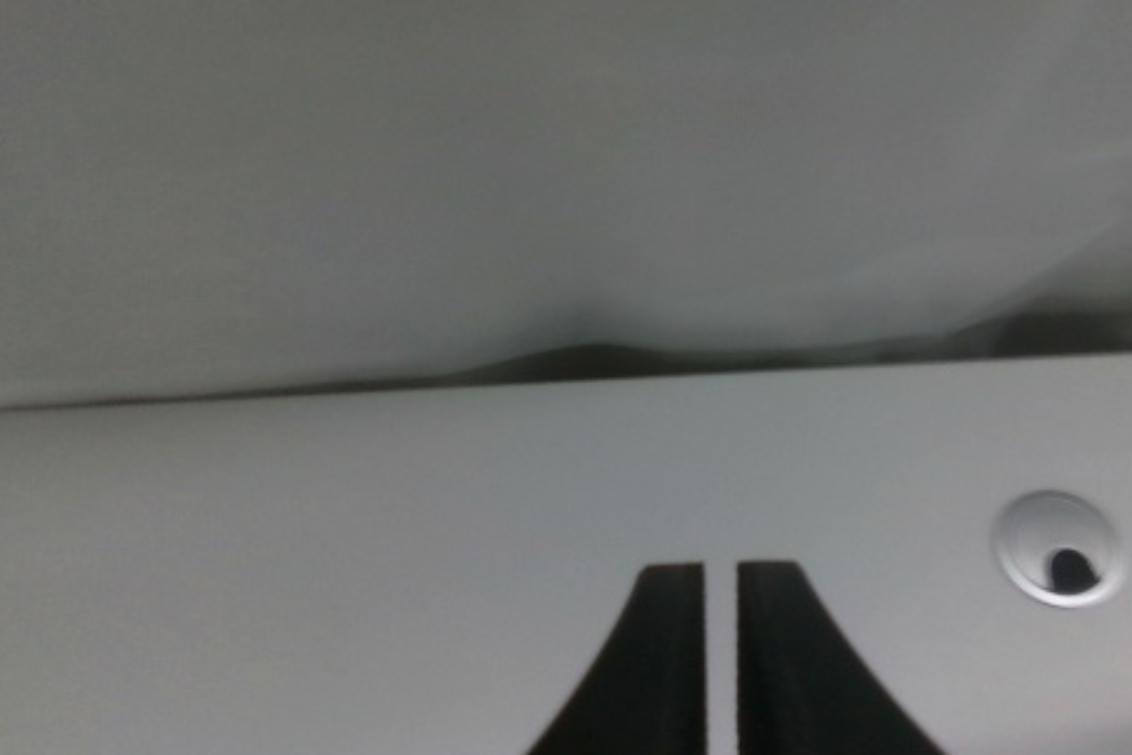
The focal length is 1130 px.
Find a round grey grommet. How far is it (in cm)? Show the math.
Location: (1063, 556)
Endpoints: (1030, 493), (1085, 603)
Apparent size = √((1085 - 1030)² + (603 - 493)²) = 123 px
Physical size ≈ 5.4 cm
Depth = focal length × physical size / apparent size = 1130 × 5.4 / 123 = 49.6 cm
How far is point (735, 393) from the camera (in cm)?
55.4
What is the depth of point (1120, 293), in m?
0.63
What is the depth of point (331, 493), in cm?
51.7
